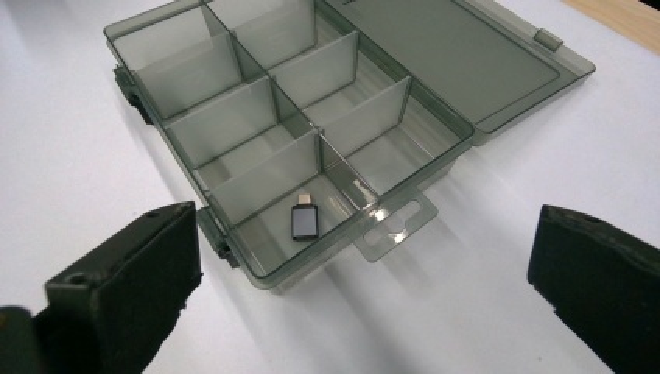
1. What is the direct line distance between the small black adapter at (305, 223) and point (280, 117)?
7 cm
2. Given point (492, 128) and point (640, 267), return the one closer to the camera.
point (640, 267)
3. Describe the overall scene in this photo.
An open, translucent grey-green plastic box with divided compartments sits on a white surface, and a small dark adapter with a metal connector lies in one of its near compartments. The other compartments look empty, and two dark gripper fingers reach in from the lower left and right edges.
4. Give me the depth of the small black adapter at (305, 223).
18 cm
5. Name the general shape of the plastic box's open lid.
The lid is a flat rectangle.
